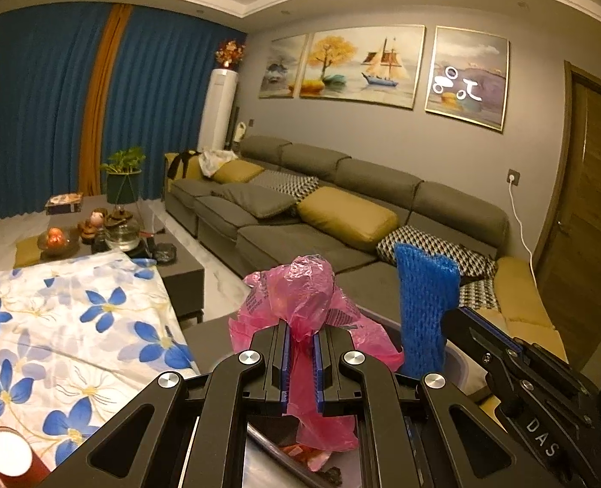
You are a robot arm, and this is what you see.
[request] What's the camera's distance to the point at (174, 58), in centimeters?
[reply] approximately 224.7 cm
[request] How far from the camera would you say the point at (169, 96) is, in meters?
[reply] approximately 2.461 m
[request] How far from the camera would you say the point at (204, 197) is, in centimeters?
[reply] approximately 188.5 cm
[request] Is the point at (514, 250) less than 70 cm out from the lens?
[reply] no
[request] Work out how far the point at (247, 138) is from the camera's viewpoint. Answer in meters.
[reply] approximately 2.708 m
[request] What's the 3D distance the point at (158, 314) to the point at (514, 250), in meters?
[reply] approximately 1.837 m
